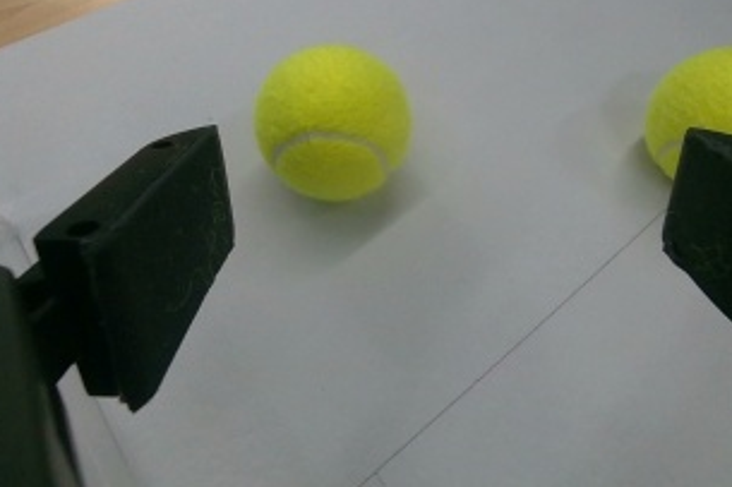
Ignore everything else; how wide is the tennis ball @ 332,123 (centimeters)? No need to be exact. Just the number.
6
What is the distance between the camera and the tennis ball @ 332,123 (centimeters)? No need to be exact. Just the number.
20
